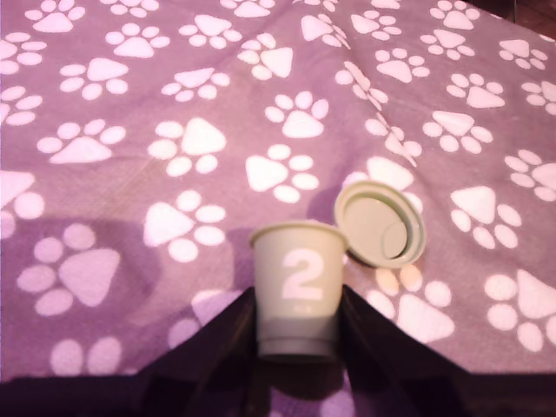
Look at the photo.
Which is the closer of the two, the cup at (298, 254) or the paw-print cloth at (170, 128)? cup
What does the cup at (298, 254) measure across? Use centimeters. 2.6
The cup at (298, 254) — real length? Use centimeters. 4.0
